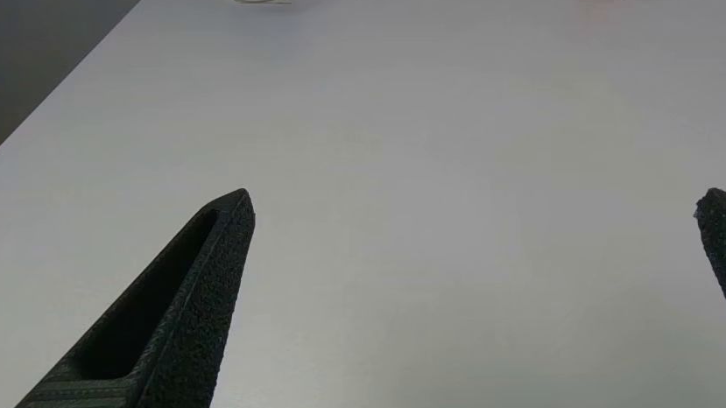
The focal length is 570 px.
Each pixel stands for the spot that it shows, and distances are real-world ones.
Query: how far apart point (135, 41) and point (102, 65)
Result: They're about 1.6 in apart.
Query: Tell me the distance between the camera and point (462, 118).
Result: That's 14.5 in.
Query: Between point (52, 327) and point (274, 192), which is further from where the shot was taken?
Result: Point (274, 192) is further.
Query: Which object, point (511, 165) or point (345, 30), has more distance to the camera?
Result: Point (345, 30) is the farther one.
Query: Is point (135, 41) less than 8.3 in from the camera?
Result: Nope.
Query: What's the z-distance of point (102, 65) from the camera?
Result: Roughly 18.4 in from the viewpoint.
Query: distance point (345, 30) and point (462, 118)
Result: Straight line: 6.4 in.
